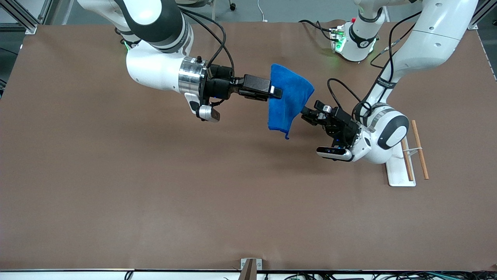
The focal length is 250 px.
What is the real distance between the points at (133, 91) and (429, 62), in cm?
119.5
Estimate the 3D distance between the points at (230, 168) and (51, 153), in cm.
81.0
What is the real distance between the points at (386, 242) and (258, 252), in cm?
50.3
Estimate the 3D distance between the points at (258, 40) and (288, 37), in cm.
16.0
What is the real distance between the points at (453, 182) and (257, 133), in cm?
85.1
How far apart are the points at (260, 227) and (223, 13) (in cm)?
220.3
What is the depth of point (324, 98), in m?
1.211
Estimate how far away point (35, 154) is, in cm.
114.3
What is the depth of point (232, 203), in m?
1.050
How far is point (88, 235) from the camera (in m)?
1.018
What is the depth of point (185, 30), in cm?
54.4
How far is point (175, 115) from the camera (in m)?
1.202
